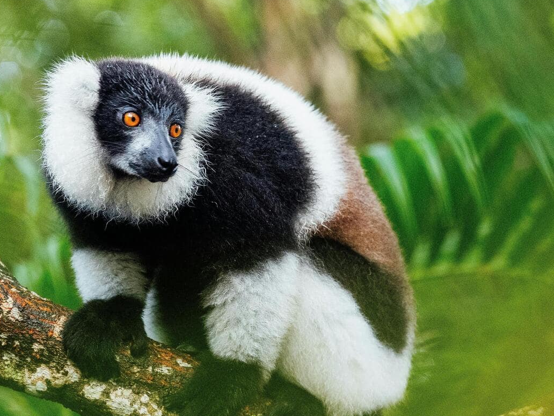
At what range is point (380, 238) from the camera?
12.6 feet

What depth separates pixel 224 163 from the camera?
10.6ft

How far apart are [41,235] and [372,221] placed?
2.29 metres

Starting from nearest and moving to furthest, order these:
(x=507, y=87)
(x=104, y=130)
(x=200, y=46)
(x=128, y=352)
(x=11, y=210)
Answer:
(x=507, y=87), (x=128, y=352), (x=104, y=130), (x=11, y=210), (x=200, y=46)

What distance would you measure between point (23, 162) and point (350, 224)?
1.74 m

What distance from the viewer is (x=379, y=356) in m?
3.55

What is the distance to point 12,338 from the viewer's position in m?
2.66

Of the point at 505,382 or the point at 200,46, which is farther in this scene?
the point at 200,46

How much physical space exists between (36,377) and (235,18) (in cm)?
778

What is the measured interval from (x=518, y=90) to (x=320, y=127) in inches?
105

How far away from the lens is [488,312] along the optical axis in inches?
148

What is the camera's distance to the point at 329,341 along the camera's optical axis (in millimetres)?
3371

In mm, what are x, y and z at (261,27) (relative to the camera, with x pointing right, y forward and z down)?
(-166, 7580, -1877)

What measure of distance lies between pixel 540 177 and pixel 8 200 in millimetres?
2971

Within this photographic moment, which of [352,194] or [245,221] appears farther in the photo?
[352,194]

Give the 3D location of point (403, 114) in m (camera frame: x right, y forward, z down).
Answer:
(0.52, 3.11, -0.39)

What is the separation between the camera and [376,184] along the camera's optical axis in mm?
4460

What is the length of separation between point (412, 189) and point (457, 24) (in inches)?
108

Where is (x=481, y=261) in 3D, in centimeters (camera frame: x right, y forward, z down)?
(112, 417, 30)

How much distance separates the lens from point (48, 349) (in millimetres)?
2695

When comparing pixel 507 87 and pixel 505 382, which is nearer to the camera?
pixel 507 87

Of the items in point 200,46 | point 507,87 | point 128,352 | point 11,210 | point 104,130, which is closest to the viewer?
point 507,87

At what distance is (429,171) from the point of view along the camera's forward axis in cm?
382
